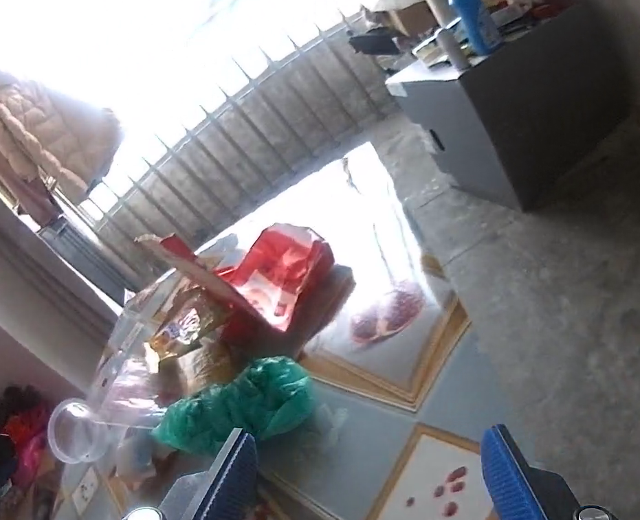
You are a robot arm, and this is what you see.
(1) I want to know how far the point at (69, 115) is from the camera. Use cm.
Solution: About 178 centimeters from the camera.
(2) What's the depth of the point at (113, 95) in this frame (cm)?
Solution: The camera is 214 centimeters from the point at (113, 95).
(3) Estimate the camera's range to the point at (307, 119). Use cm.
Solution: Somewhere near 235 centimeters.
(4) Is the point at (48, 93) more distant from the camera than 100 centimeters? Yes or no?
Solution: Yes.
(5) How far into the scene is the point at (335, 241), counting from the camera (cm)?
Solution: I'd estimate 41 centimeters.
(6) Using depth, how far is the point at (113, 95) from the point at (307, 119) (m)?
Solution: About 1.16 meters.
